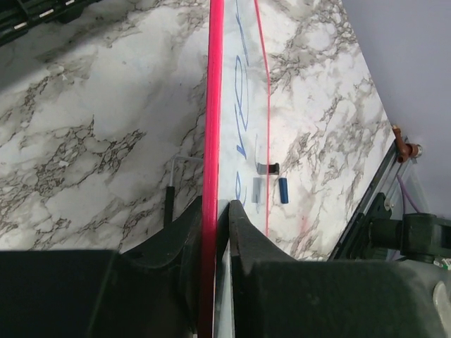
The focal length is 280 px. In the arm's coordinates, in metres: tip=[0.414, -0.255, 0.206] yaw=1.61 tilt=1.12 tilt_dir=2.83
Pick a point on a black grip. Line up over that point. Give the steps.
Black grip: at (171, 189)
Where the gripper would land: (122, 207)
Error right in the image ≈ 0.057 m
Error up in the image ≈ 0.022 m
Image right, in the arm's axes = (cos(yaw), sin(yaw)) = (cos(1.61), sin(1.61)) = (-0.039, 0.999)
Image up, in the arm's axes = (-sin(yaw), cos(yaw)) = (-0.999, -0.039)
Move = error right * image right + error up * image up = 0.057 * (-0.039, 0.999) + 0.022 * (-0.999, -0.039) = (-0.024, 0.056) m
New position = tip + move = (0.414, -0.255) + (-0.024, 0.056) = (0.390, -0.199) m
Distance to move = sqrt((-0.024)^2 + 0.056^2) = 0.061 m
Lined up before the move (within 0.02 m)? 0.061 >= 0.02, so no
